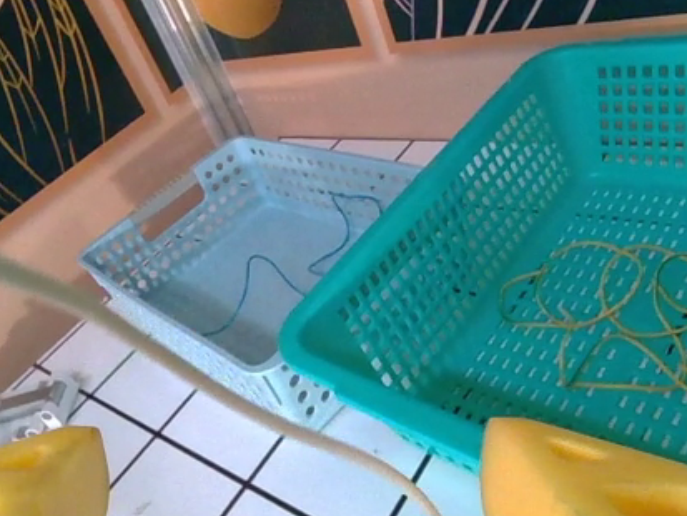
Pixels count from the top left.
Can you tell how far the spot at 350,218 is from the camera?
In camera coordinates, the spot at 350,218 has a depth of 60.3 cm.
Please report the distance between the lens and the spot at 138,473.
The depth of the spot at 138,473 is 46.7 cm.
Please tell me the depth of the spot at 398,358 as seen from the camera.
Along the camera's viewing axis, the spot at 398,358 is 41.9 cm out.
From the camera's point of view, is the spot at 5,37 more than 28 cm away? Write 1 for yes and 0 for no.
1
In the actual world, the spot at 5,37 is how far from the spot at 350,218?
A string stretched from the spot at 5,37 to the spot at 350,218 would measure 39.6 cm.
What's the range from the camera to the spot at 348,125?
From where the picture was taken, the spot at 348,125 is about 75.1 cm away.
